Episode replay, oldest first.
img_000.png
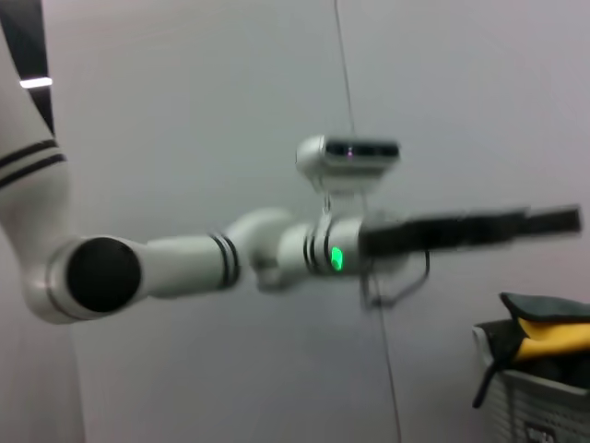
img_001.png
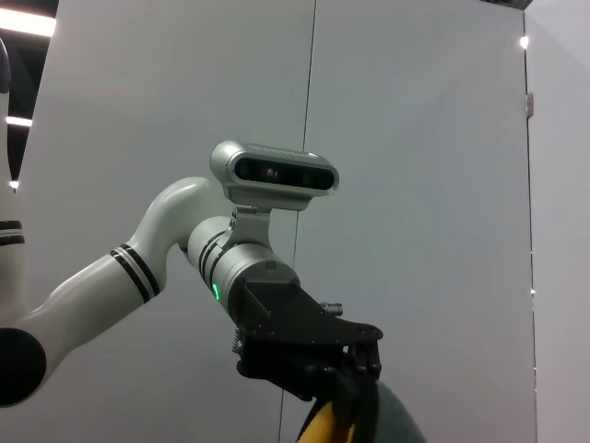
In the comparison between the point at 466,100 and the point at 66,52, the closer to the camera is the point at 66,52.
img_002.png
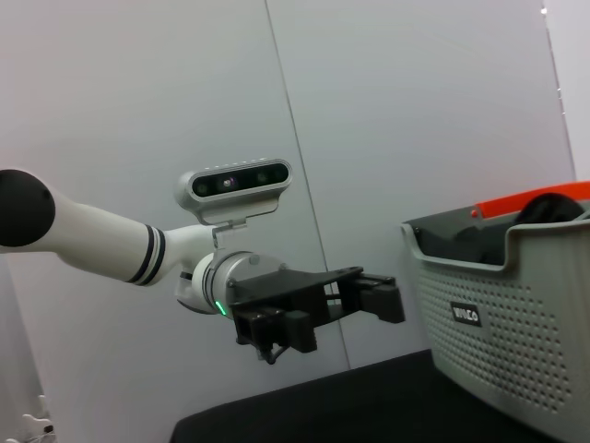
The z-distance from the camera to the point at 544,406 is 18.7 inches.
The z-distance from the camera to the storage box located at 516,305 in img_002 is 18.8 inches.
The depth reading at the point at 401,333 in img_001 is 33.2 inches.
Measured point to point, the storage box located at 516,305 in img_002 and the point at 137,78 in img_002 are 20.8 inches apart.
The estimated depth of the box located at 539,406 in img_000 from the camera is 20.1 inches.
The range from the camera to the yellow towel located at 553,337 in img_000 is 21.3 inches.
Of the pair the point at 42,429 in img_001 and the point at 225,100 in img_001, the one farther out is the point at 225,100 in img_001.
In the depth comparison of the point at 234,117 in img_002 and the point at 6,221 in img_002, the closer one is the point at 6,221 in img_002.
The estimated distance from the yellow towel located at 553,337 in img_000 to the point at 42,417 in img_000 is 35.1 inches.
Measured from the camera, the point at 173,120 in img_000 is 29.4 inches away.
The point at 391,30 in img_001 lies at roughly 36.3 inches from the camera.
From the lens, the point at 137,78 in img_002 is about 28.4 inches away.
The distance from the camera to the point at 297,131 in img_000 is 29.8 inches.
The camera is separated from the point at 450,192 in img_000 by 30.3 inches.
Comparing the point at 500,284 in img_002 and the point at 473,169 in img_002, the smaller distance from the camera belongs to the point at 500,284 in img_002.
